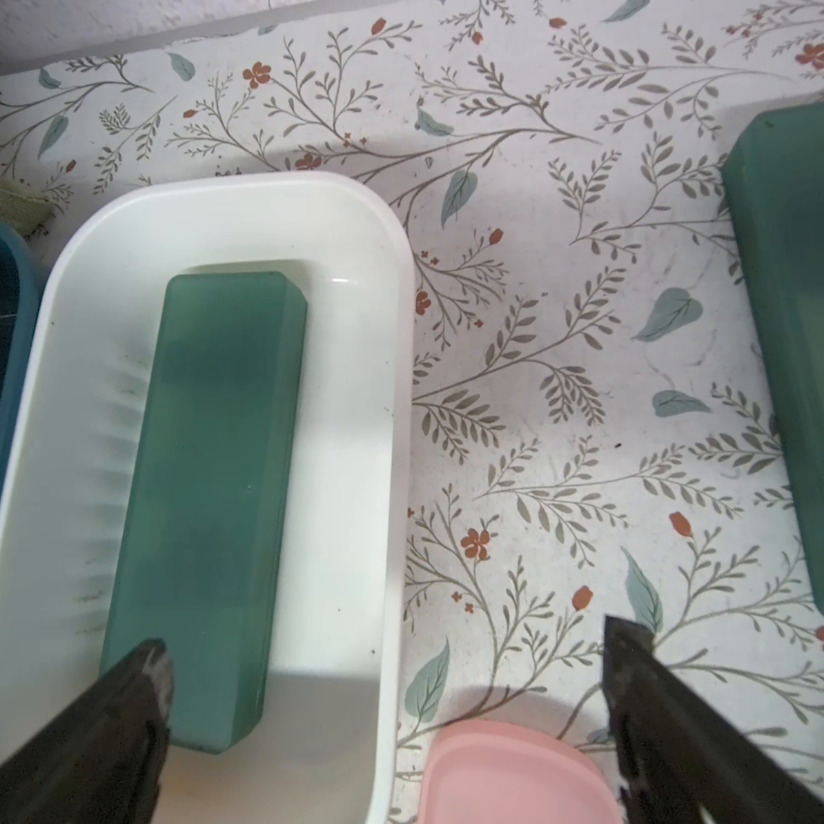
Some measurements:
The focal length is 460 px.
Prompt: If we only count the gripper's forward direction, how far is the green case @ [202, 539] from the fingertips, in mm?
Response: 98 mm

Prompt: Is the white bin @ [308, 226] to your left, gripper-wise? (yes/no)
Response: Yes

Prompt: In this picture, how far from the camera is the white bin @ [308, 226], in mm?
Response: 211 mm

Prompt: To get the white bin @ [308, 226] straight ahead of the gripper, up or down in its camera view?
Response: Up

Prompt: Left or right of the gripper: the green case @ [202, 539]?
Response: Left

